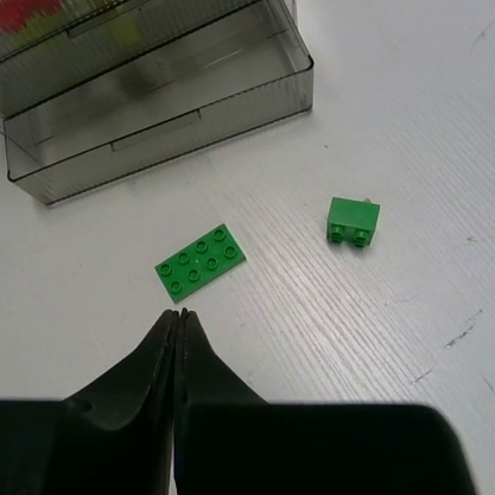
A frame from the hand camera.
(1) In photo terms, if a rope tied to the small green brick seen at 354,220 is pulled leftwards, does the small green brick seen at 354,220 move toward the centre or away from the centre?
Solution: Toward the centre.
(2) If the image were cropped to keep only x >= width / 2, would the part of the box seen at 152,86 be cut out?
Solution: Yes.
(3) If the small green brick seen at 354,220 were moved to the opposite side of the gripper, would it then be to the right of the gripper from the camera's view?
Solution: No.
